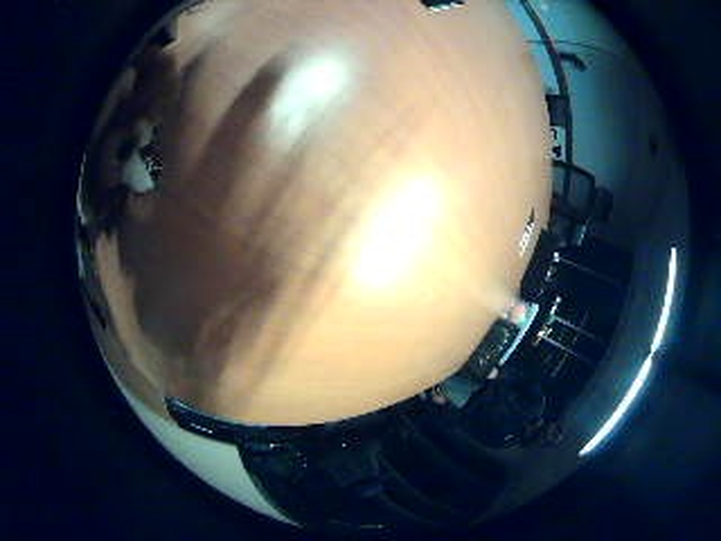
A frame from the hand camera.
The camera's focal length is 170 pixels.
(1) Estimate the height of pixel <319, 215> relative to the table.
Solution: 0.000 m.
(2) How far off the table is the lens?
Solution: 0.112 m.
